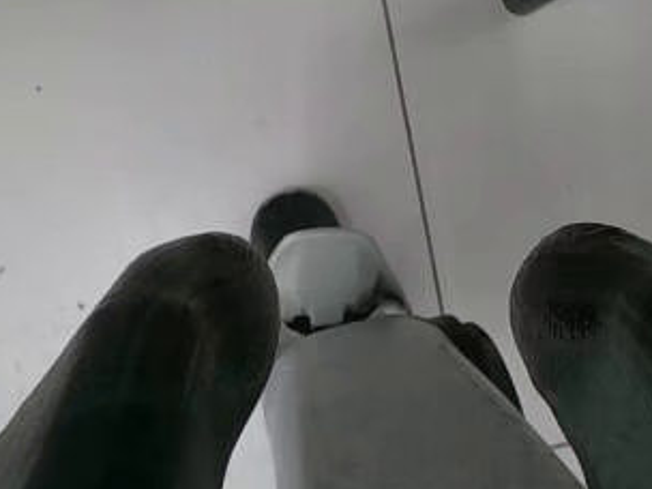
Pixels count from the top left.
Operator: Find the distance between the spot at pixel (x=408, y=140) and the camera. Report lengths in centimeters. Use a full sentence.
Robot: The distance from the camera to the spot at pixel (x=408, y=140) is 64.8 cm.
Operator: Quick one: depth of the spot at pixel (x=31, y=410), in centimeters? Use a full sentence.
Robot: The depth of the spot at pixel (x=31, y=410) is 7.4 cm.
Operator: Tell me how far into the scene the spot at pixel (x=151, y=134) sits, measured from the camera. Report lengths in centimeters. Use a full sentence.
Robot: From the lens, the spot at pixel (x=151, y=134) is about 63.6 cm away.
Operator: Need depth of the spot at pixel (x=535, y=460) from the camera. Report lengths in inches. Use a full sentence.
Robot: The spot at pixel (x=535, y=460) is at a depth of 6.6 in.
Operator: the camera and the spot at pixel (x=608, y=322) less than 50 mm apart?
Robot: No
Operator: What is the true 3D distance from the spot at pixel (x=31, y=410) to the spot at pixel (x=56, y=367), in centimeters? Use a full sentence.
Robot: The segment joining the spot at pixel (x=31, y=410) and the spot at pixel (x=56, y=367) has a length of 0.6 cm.
